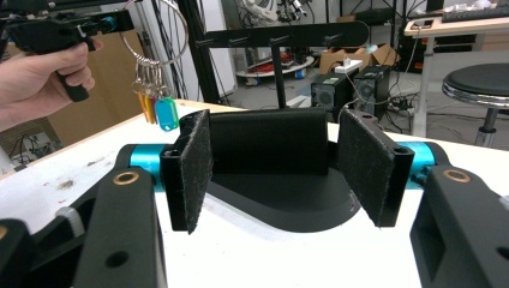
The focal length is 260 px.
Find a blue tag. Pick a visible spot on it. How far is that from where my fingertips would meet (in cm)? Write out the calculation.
Where the fingertips would meet: at (275, 159), depth ~ 11.2 cm
Blue tag: at (166, 113), depth ~ 38.1 cm
Ahead = object depth - fingertip depth = 38.1 - 11.2 = 26.9 cm
Right of the fingertips ~ -13.8 cm
Down from the fingertips ~ -5.1 cm
Straight-line distance = sqrt(ahead**2 + right**2 + down**2) = sqrt(26.9**2 + (-13.8)**2 + (-5.1)**2) = 30.7 cm
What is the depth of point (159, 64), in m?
0.354
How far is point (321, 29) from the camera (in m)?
0.279
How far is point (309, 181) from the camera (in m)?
0.354
